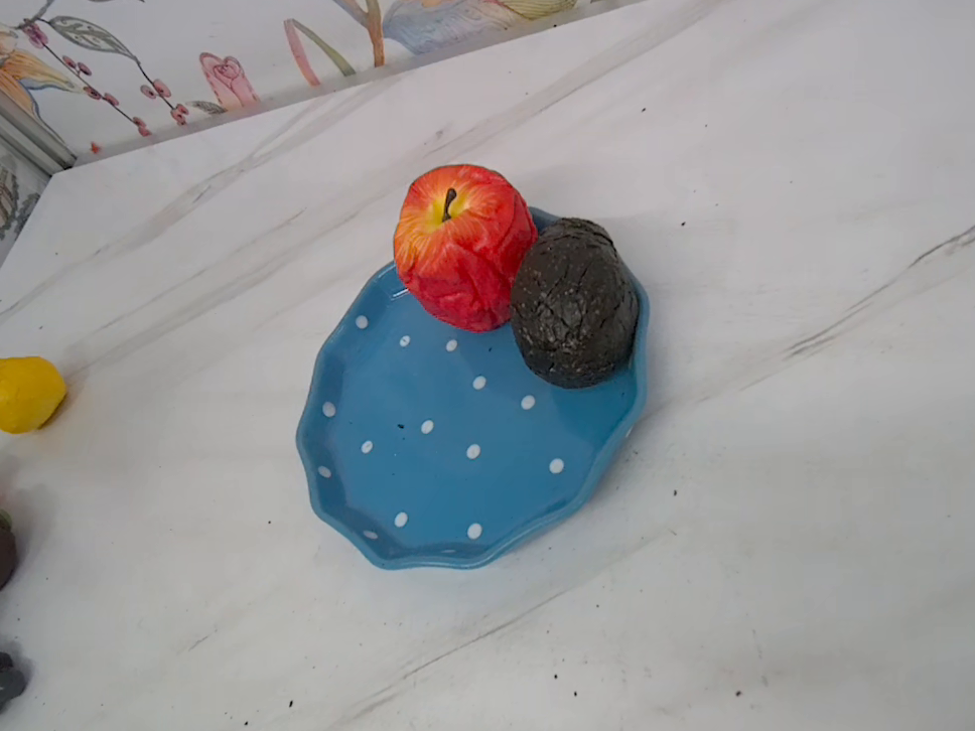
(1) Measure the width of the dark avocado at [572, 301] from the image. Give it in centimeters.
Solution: 5.8cm
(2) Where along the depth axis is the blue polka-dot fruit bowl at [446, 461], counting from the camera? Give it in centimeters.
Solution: 34.4cm
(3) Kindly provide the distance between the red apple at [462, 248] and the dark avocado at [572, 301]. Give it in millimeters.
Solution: 65mm
